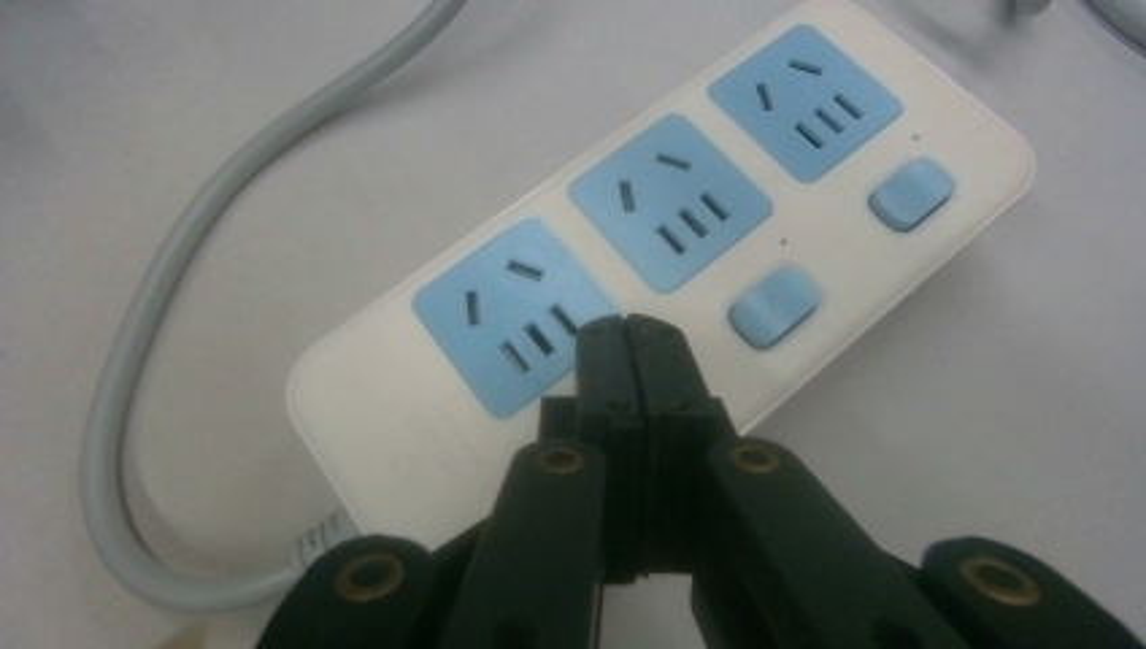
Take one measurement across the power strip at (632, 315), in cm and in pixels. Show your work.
True size: about 16.4 cm
Opposite edges: (351, 513), (957, 87)
Size in pixels = sqrt((957 - 351)^2 + (513 - 87)^2) = 741 px
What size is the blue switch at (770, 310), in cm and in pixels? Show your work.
True size: about 1.9 cm
Opposite edges: (741, 334), (809, 280)
Size in pixels = sqrt((809 - 741)^2 + (334 - 280)^2) = 87 px
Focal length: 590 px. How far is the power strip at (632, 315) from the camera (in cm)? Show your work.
Distance = focal length * true size / size in pixels = 590 * 16.4 / 741 = 13.1 cm
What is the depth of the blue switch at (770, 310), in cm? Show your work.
Distance = focal length * true size / size in pixels = 590 * 1.9 / 87 = 12.9 cm
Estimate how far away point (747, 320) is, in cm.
12.0
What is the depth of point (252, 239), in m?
0.165
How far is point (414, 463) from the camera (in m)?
0.115
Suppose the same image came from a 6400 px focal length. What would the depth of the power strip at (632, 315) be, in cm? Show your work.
Distance = focal length * true size / size in pixels = 6400 * 16.4 / 741 = 141.6 cm
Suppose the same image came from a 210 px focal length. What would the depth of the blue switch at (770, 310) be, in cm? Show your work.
Distance = focal length * true size / size in pixels = 210 * 1.9 / 87 = 4.6 cm
